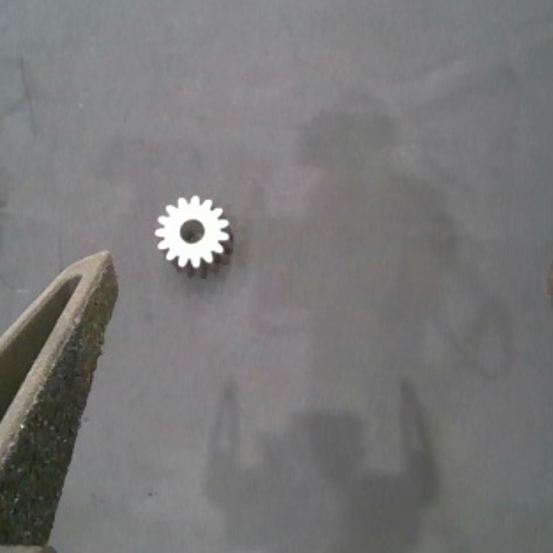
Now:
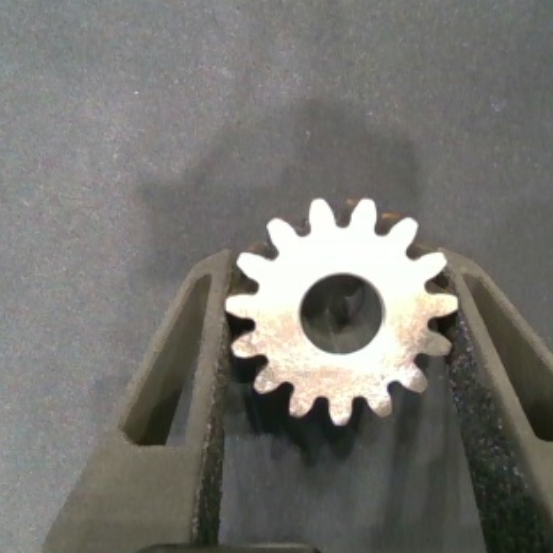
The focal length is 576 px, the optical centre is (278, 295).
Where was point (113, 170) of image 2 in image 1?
[126, 208]
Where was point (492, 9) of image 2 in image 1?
[248, 147]
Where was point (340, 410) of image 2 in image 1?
[198, 260]
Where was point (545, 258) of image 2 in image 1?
[279, 223]
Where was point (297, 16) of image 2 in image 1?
[185, 155]
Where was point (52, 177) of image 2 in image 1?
[104, 213]
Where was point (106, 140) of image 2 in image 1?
[123, 199]
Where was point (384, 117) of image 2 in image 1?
[216, 182]
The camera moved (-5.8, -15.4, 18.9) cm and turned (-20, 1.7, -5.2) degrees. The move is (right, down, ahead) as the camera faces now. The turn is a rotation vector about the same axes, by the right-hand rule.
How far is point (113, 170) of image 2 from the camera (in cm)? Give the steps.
In image 1: (126, 208)
Lens distortion: small
With the camera's turn undone = (126, 208) rotated by (20, -1.7, 5.2) degrees = (106, -38)
Disparity in y = -38 − 170 = -208 px
Pixels from centre = -38 − 295 = -333 px
Depth = (focal length × move down − pixels from centre × move ahead) / disparity = (576 × (-15.4) − (-333) × 18.9) / (-208) = (-8870.4 − (-6293.7)) / (-208) = -2576.7 / (-208) = 12.4 cm
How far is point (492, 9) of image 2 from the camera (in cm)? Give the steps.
In image 1: (248, 147)
Lens distortion: small
With the camera's turn undone = (248, 147) rotated by (20, -1.7, 5.2) degrees = (250, -103)
Disparity in x = 250 − 492 = -242 px
Pixels from centre = 250 − 278 = -28 px
Depth = (focal length × move right − pixels from centre × move ahead) / disparity = (576 × (-5.8) − (-28) × 18.9) / (-242) = (-3340.8 − (-529.2)) / (-242) = -2811.6 / (-242) = 11.6 cm
